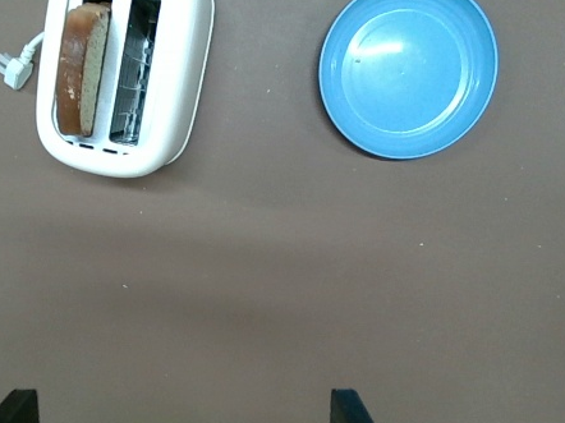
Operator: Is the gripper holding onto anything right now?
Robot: No, it's empty
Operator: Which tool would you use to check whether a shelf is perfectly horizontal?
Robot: A spirit level
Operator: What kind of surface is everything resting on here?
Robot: A plain brownish-grey flat surface
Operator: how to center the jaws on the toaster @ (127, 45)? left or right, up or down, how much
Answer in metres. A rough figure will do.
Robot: left 0.07 m / up 0.18 m
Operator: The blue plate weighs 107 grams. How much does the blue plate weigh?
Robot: 107 grams
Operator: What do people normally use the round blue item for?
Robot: It is a plate, normally used for serving or eating food.
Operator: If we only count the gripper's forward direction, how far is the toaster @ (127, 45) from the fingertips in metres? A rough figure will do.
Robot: 0.29 m
